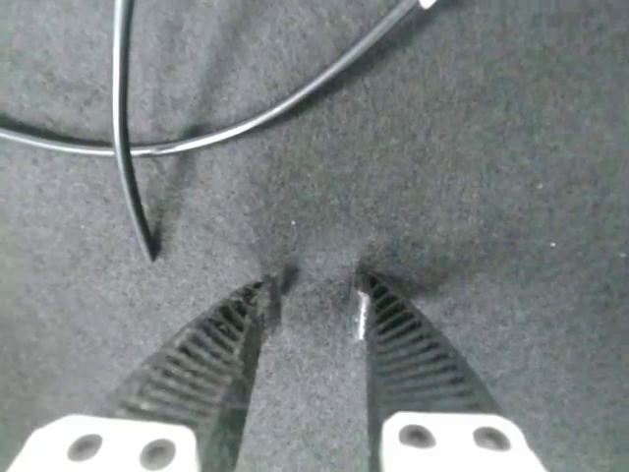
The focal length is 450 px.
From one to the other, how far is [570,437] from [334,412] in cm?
6.5

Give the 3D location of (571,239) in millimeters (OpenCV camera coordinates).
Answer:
(63, 2, 108)

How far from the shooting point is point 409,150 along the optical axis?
107mm

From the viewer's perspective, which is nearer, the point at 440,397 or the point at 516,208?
the point at 440,397

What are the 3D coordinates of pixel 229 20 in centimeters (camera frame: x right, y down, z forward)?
(-1.8, -4.9, 10.4)

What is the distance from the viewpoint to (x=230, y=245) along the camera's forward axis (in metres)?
0.121

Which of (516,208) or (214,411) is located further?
(516,208)

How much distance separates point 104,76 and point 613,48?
0.117 meters

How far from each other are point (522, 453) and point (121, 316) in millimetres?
109

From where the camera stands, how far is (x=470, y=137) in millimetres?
104

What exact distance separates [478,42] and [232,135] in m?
0.060

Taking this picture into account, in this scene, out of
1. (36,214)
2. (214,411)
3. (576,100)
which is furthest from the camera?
(36,214)

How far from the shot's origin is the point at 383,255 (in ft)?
0.379

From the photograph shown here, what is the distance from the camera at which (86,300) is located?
132 mm

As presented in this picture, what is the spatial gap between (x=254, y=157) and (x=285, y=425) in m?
0.081

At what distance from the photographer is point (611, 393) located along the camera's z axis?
118mm

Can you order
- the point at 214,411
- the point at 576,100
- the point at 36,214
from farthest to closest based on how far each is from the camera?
the point at 36,214, the point at 576,100, the point at 214,411

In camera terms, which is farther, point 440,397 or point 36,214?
point 36,214

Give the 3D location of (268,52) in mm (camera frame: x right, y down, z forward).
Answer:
(-9, -41, 105)

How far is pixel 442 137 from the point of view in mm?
105

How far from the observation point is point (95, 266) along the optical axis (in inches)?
5.06

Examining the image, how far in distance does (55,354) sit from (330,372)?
0.086 m

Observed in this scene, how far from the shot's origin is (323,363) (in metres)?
0.127
